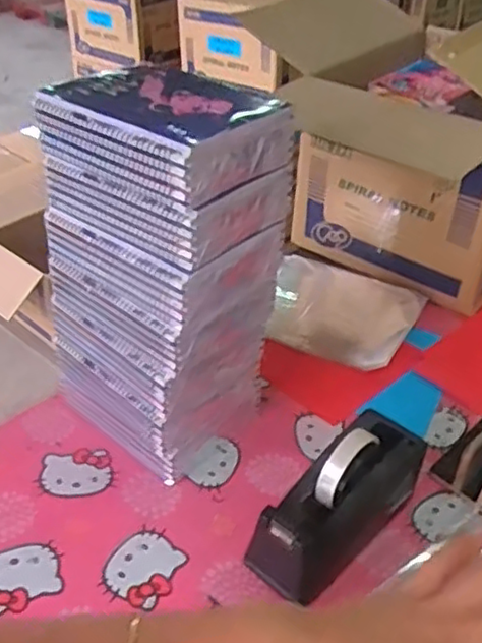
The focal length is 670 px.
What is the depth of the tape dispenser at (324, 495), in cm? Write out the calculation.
Edges: (407, 431), (264, 581)
Actual size: about 20.7 cm
Apparent size = sqrt((407 - 264)^2 + (581 - 431)^2) = 207 px
Distance = focal length * actual size / apparent size = 670 * 20.7 / 207 = 67.0 cm
